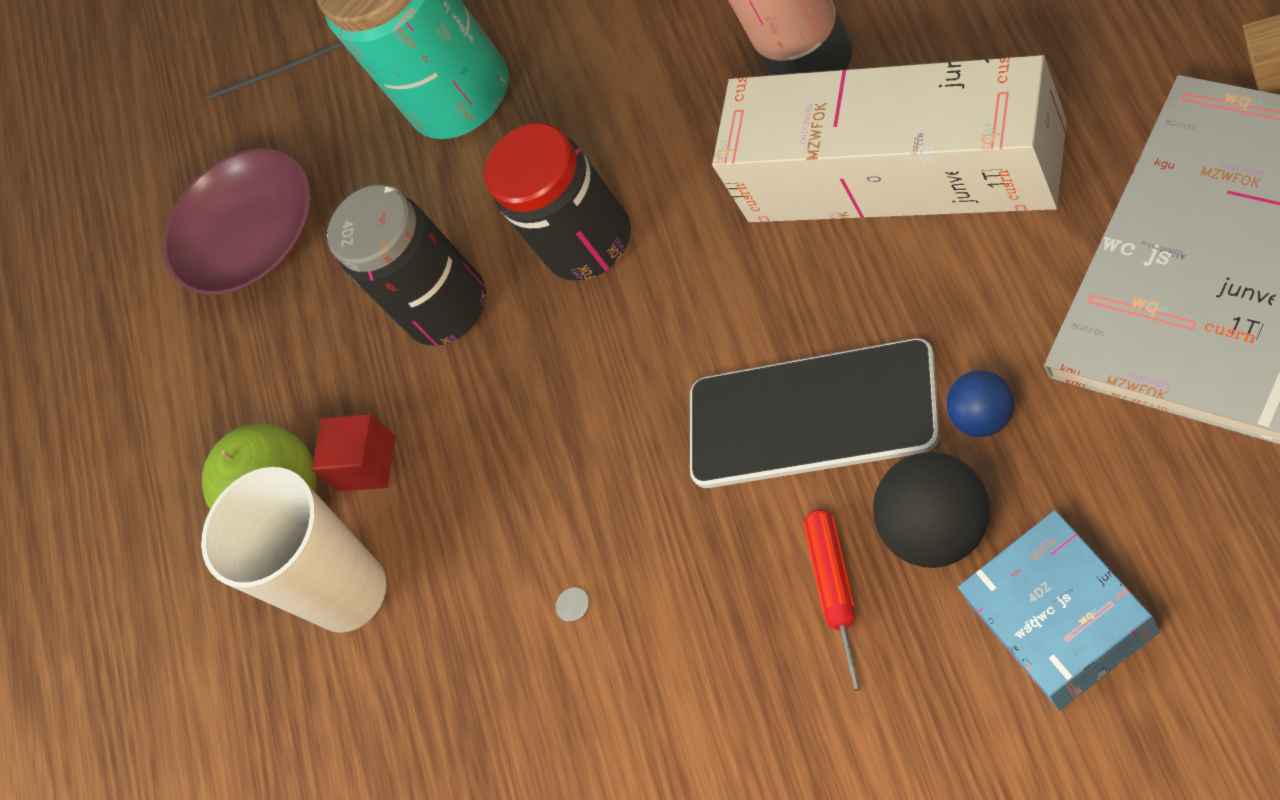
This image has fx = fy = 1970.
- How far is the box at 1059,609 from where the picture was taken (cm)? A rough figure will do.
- 108 centimeters
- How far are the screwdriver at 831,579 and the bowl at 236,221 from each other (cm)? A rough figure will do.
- 59 centimeters
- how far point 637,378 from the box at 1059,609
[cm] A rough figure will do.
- 34 centimeters
